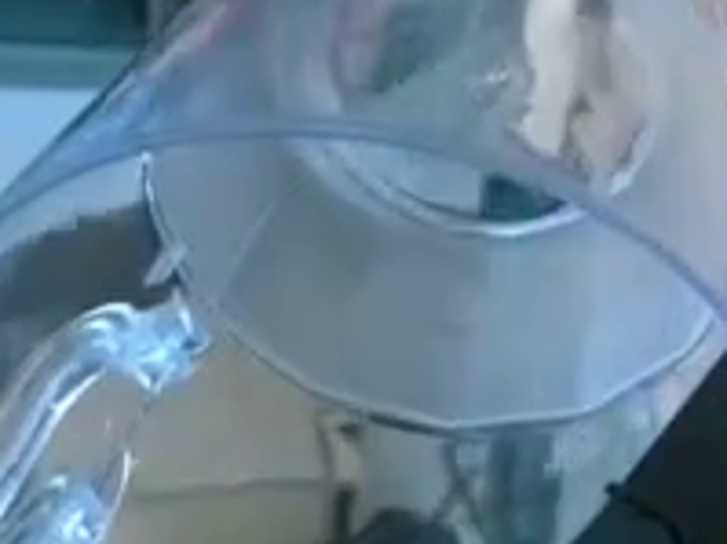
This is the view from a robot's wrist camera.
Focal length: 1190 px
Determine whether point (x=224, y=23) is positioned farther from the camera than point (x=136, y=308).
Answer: No.
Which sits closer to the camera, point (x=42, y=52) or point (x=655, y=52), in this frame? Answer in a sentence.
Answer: Checking point (x=42, y=52) against point (x=655, y=52), the one with less depth is point (x=655, y=52).
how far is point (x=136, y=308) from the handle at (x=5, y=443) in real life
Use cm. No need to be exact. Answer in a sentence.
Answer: The distance of the handle at (x=5, y=443) from point (x=136, y=308) is about 2 centimeters.
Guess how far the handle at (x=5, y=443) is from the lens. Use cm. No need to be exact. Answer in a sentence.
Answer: The handle at (x=5, y=443) lies at roughly 13 centimeters from the camera.
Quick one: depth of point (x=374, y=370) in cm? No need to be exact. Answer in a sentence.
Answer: In camera coordinates, point (x=374, y=370) has a depth of 14 centimeters.
